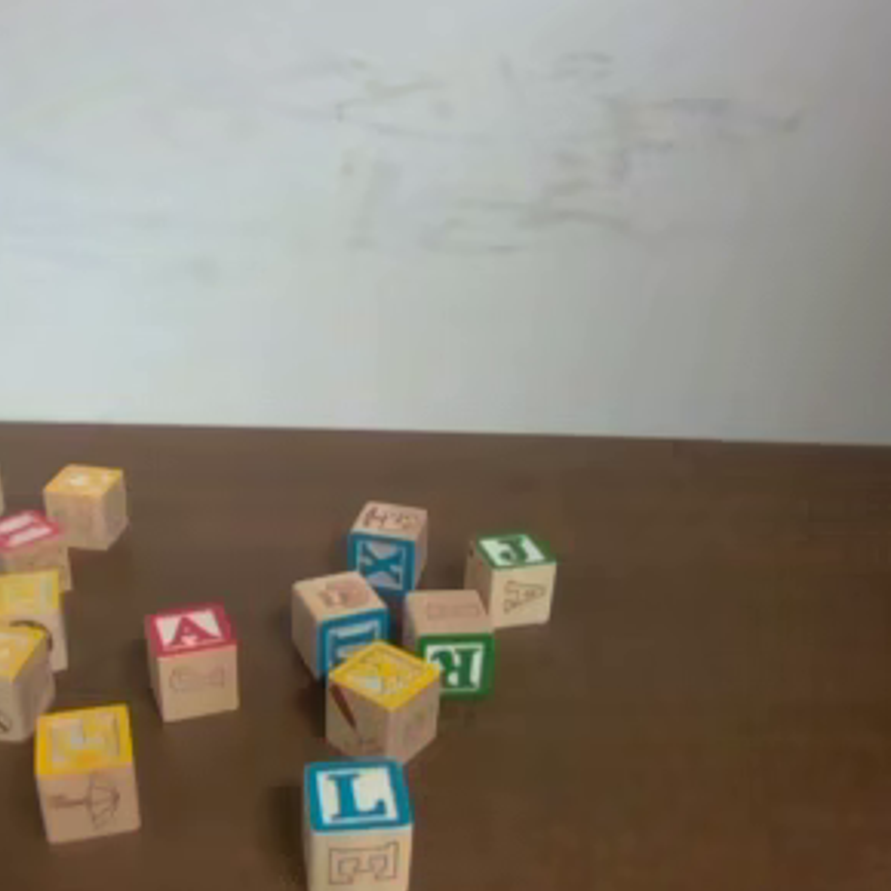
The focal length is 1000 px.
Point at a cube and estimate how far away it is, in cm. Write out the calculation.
Position in the image: (361, 828)
Endpoints: (305, 831), (410, 831)
Apparent size = 410 - 305 = 105 px
Real size ~ 3.1 cm
Distance = focal length * real size / apparent size = 1000 * 3.1 / 105 = 29.5 cm
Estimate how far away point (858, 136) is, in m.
0.53
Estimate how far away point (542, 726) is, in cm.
38.0
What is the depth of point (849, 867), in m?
0.32
